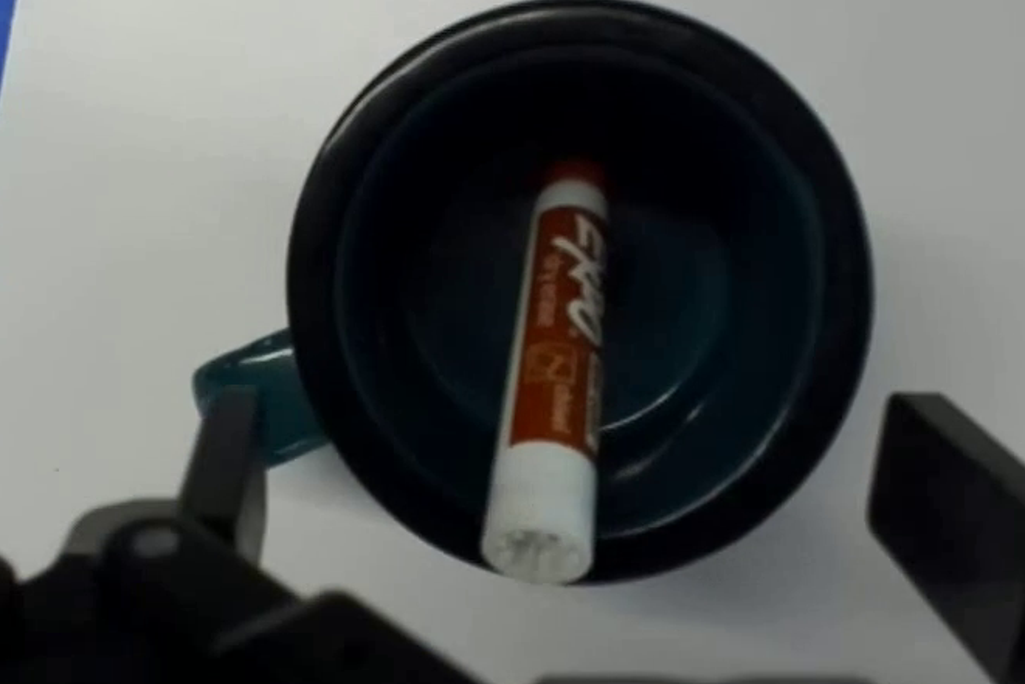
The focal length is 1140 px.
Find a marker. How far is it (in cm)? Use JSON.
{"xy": [559, 360], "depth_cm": 20.8}
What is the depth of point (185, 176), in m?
0.304
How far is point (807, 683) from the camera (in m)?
0.284
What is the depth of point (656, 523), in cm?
20.0
